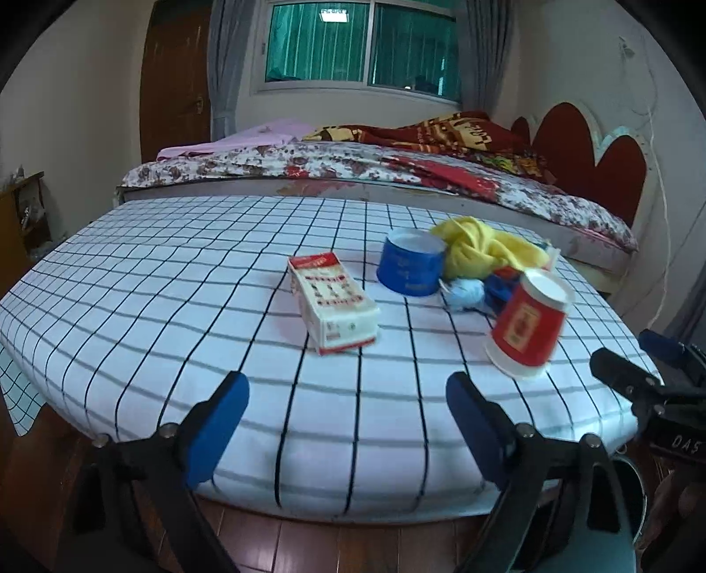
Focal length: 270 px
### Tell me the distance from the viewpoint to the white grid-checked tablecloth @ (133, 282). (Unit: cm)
26.3 cm from the camera.

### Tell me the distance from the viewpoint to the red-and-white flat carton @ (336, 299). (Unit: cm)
21.3 cm from the camera.

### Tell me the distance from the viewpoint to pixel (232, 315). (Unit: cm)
23.7 cm from the camera.

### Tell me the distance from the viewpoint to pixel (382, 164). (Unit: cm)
59.0 cm from the camera.

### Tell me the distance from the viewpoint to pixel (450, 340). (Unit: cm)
23.4 cm from the camera.

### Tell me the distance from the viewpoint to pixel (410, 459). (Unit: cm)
14.3 cm from the camera.

